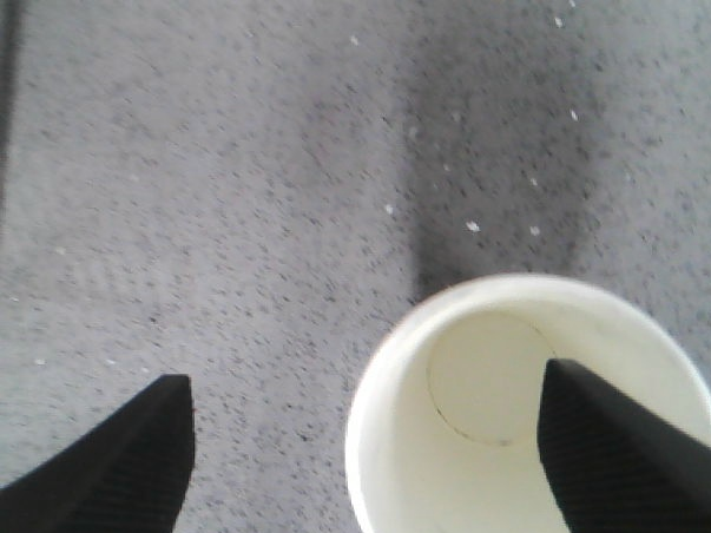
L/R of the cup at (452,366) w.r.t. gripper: right
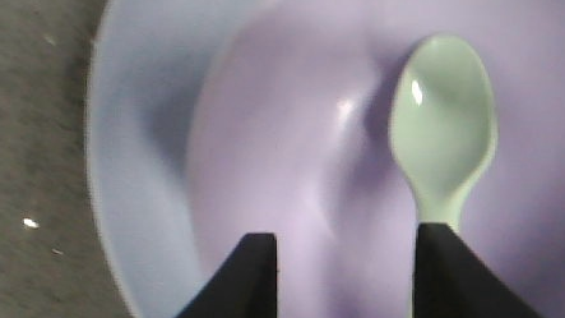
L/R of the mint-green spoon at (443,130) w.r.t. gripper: right
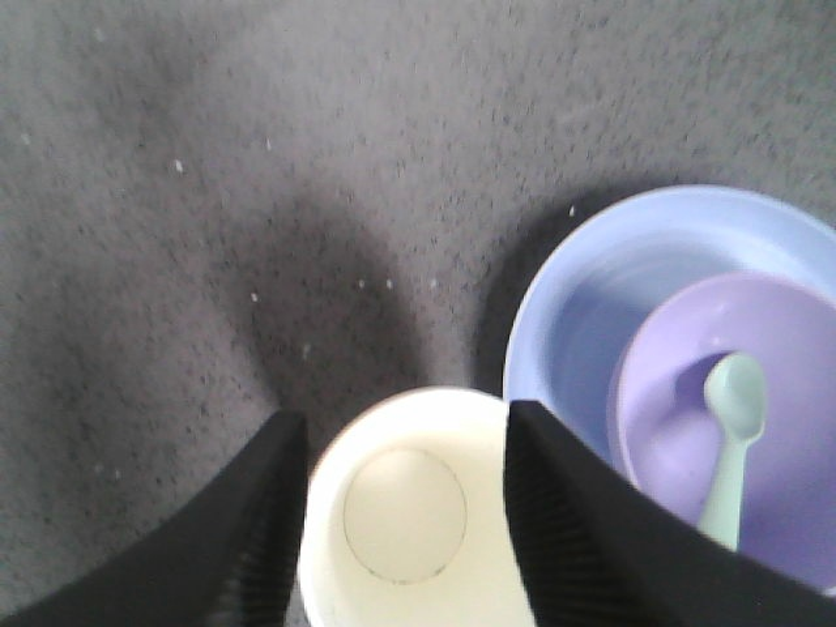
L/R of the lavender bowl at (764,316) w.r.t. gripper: right
